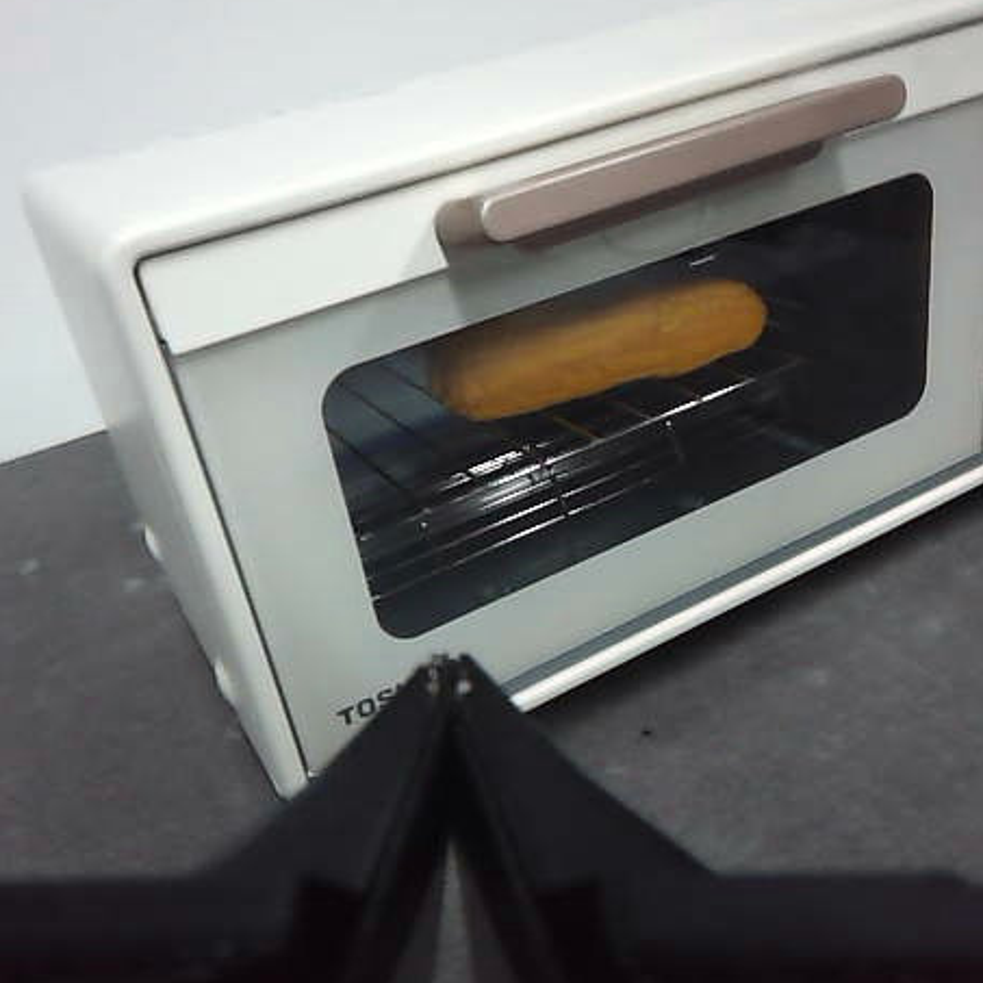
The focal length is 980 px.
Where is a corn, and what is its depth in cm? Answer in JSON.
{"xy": [602, 348], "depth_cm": 36.5}
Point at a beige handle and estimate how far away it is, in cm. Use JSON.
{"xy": [669, 161], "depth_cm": 24.0}
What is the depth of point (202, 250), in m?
0.226
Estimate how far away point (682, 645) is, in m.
0.377
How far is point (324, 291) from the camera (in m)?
0.241
